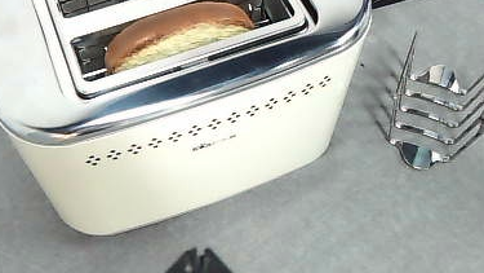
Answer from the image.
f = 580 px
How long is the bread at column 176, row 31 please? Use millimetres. 91 millimetres
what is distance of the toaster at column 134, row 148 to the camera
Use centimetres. 36.1 centimetres
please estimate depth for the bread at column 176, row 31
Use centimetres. 36.3 centimetres
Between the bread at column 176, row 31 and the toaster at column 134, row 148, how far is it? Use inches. 3.0 inches
